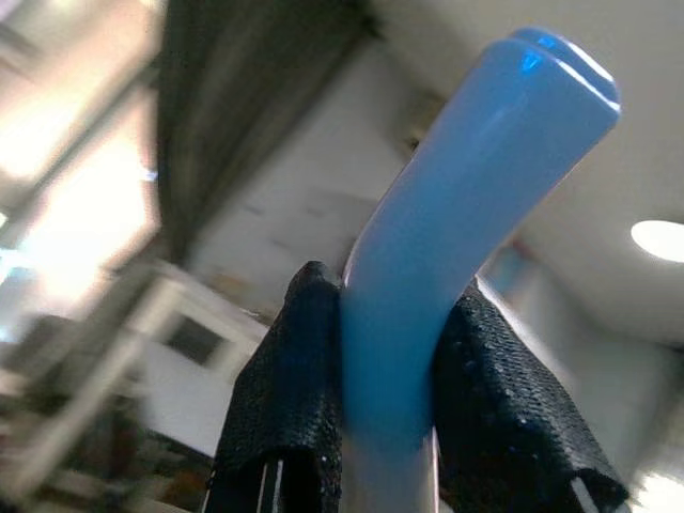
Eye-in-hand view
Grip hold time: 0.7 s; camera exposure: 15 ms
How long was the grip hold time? The grip hold time was 0.7 s.
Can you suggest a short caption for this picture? Gripper holding a smooth, curved object
What's the camera depth reading for point (476, 75)? 2.8 in.
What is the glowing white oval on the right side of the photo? A ceiling light
Give the depth of the blue handle located at (449, 223) relative to the camera. 2.7 in.
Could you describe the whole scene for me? A smooth, curved blue object is held between two dark, textured gripper fingers in the foreground. Behind it is a tilted, blurry view of a room with pale walls, a dark hanging drape and a lit ceiling. Bright light comes in on the left.
